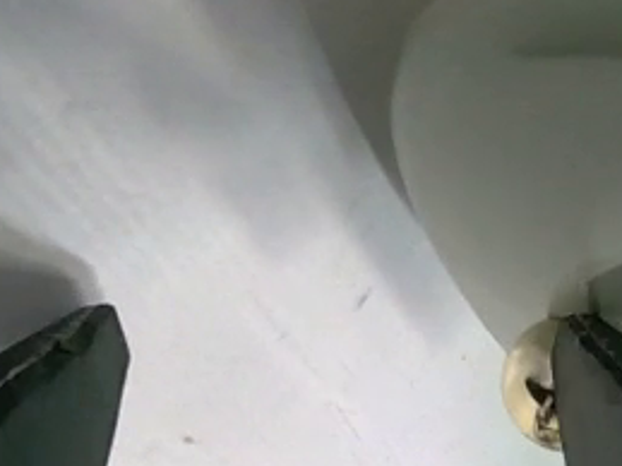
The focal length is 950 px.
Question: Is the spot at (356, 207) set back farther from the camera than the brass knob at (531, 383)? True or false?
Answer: True.

